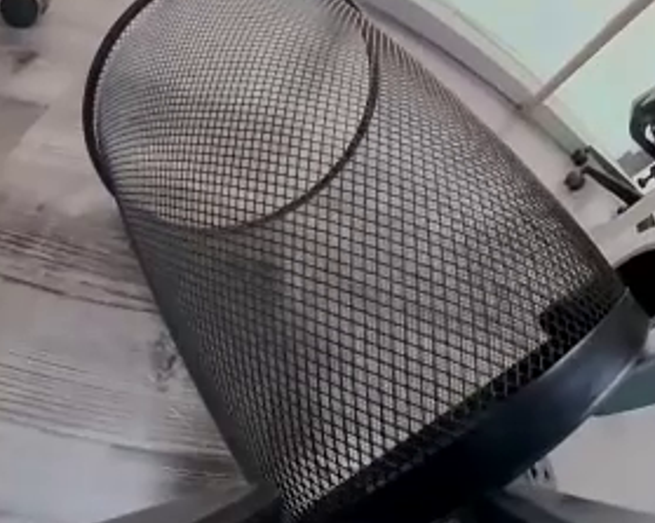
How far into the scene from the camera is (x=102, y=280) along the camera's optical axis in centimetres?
27.9

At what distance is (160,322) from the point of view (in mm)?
282

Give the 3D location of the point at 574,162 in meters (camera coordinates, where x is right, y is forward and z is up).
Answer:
(1.000, 1.253, 0.444)

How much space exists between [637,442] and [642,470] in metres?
0.06

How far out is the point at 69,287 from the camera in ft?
0.86

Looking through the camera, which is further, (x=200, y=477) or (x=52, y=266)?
(x=52, y=266)

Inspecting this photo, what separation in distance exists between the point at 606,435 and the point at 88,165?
0.85 meters

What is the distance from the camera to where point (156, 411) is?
243 mm

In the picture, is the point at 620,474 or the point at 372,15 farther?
the point at 372,15

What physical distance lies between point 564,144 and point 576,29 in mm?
527

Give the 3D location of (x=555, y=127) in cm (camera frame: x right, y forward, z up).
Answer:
(89.1, 122.9, 57.1)

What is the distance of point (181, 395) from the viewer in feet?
0.85

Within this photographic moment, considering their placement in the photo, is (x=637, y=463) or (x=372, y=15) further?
(x=372, y=15)

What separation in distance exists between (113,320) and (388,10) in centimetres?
116.5

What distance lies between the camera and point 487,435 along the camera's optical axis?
7.0 centimetres

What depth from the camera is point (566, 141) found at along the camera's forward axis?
1.26 metres

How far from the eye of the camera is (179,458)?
23.1 centimetres

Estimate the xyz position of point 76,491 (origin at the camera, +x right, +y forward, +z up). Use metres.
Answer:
(-0.179, 0.190, -0.149)

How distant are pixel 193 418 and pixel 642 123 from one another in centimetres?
146.8

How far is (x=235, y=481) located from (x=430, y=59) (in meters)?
1.12

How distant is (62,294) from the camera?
258 millimetres

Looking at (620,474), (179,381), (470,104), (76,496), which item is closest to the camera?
(76,496)

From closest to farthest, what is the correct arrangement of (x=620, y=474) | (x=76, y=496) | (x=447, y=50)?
(x=76, y=496), (x=620, y=474), (x=447, y=50)
